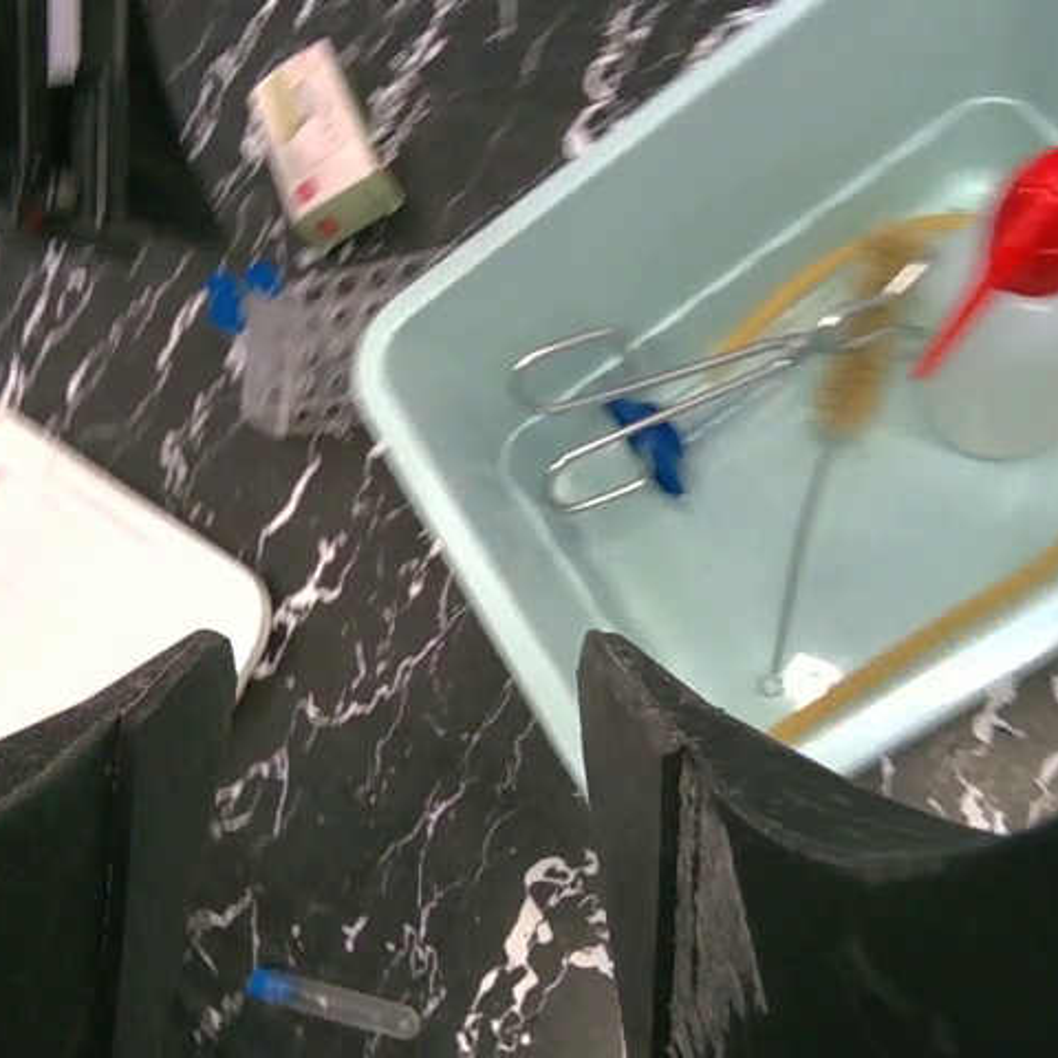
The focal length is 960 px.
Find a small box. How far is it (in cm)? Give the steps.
Position in the image: (340, 192)
Opposite edges: (272, 170), (364, 126)
Apparent size = √((364 − 272)² + (170 − 126)²) = 102 px
True size ≈ 5.8 cm
Distance from the camera = focal length × true size ÷ apparent size = 960 × 5.8 ÷ 102 = 54.6 cm
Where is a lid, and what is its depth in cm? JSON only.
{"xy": [1054, 214], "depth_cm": 25.9}
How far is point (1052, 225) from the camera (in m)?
0.261
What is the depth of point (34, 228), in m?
0.324
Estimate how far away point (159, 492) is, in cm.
56.0
